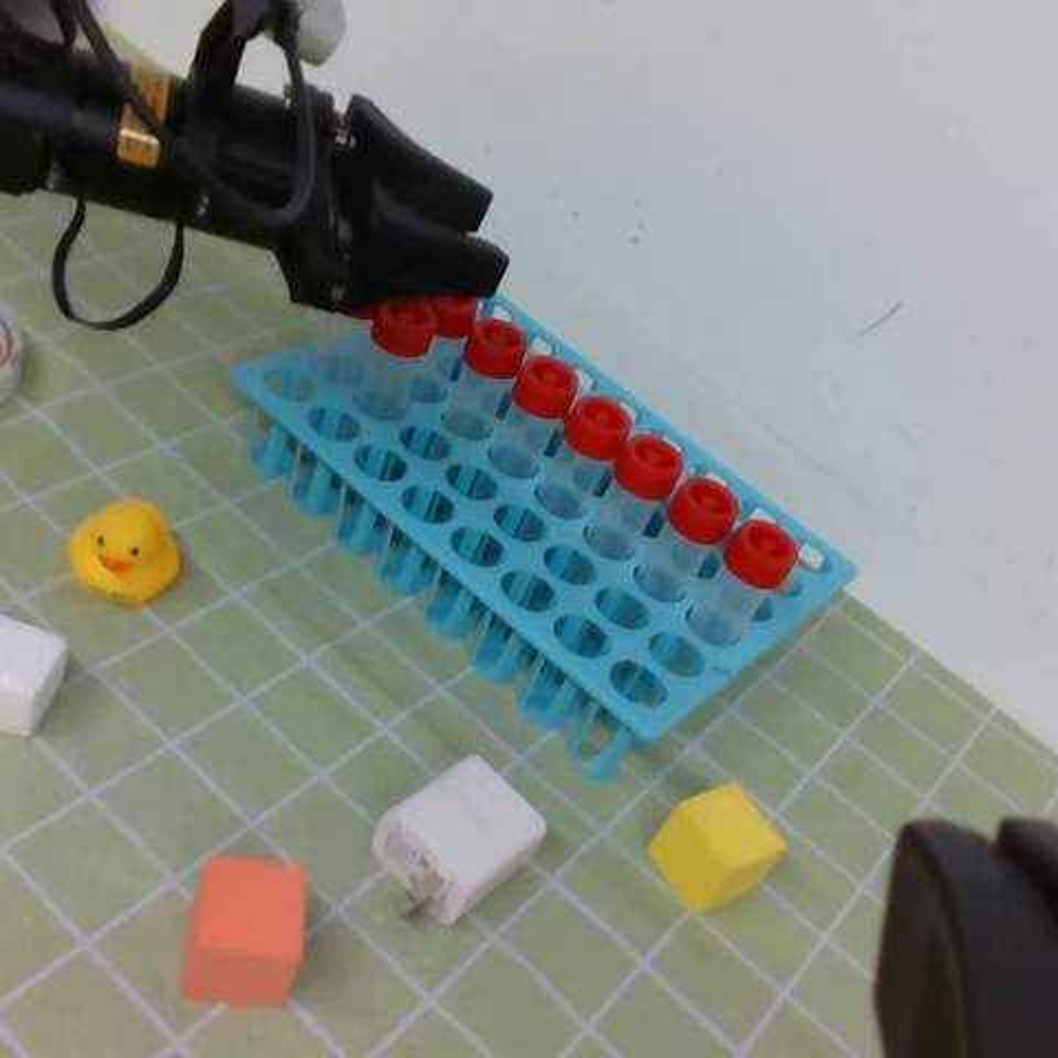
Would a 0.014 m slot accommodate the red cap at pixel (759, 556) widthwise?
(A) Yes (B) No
(B)
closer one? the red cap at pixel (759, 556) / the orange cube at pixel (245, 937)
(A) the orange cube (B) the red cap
(A)
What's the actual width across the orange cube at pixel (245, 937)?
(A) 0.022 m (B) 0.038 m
(B)
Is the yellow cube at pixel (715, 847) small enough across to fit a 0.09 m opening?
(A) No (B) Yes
(B)
